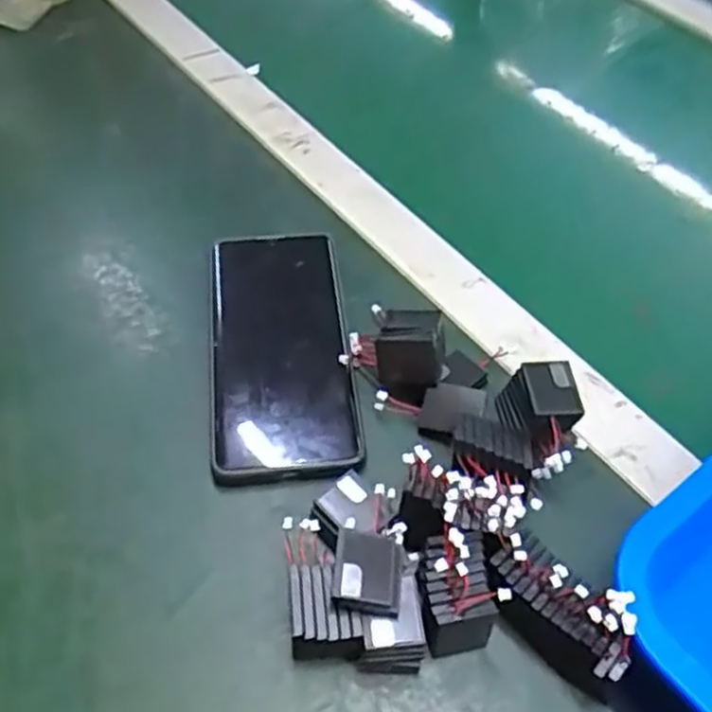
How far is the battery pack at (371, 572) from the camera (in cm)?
31.6
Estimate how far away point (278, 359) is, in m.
0.412
